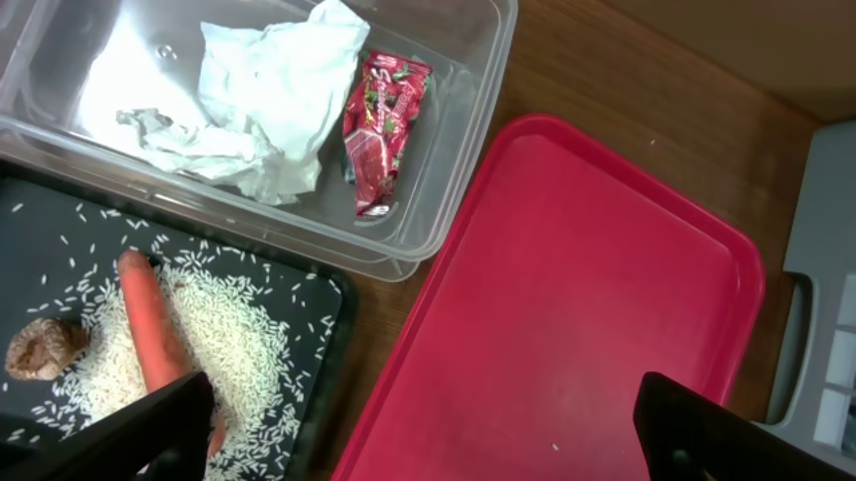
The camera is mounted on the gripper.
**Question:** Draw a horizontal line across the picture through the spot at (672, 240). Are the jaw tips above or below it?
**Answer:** below

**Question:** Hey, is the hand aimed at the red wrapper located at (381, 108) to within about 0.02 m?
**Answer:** no

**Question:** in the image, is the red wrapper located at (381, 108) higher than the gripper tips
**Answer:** yes

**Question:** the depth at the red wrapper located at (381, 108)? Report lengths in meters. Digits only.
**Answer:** 0.326

